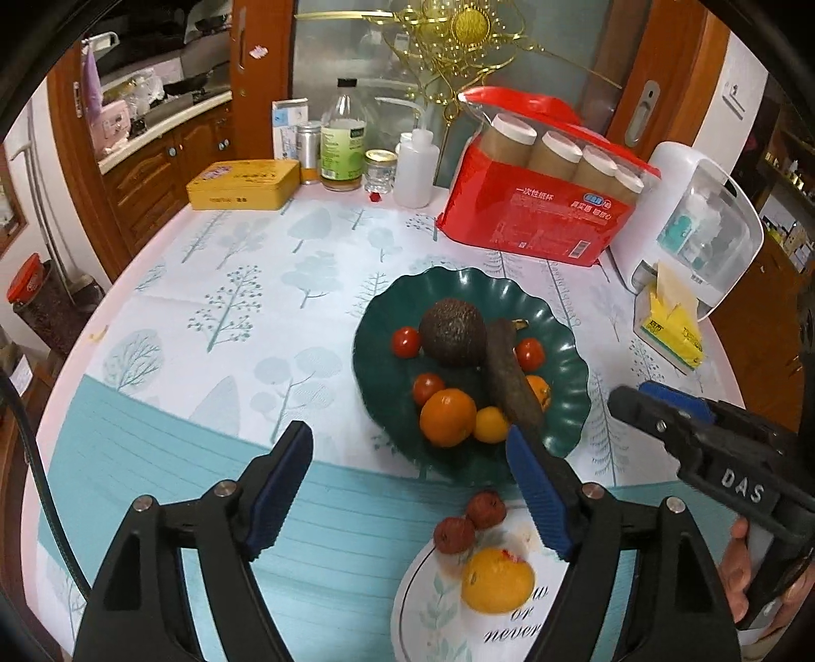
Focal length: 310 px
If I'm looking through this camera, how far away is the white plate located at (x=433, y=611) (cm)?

17.4 centimeters

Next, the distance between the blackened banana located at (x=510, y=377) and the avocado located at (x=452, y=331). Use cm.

6.1 centimeters

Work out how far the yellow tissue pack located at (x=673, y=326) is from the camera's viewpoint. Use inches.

13.3 inches

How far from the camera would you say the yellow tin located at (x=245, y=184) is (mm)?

387 millimeters

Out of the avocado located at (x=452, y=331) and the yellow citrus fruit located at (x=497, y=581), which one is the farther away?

the avocado

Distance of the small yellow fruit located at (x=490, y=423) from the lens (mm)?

243 millimeters

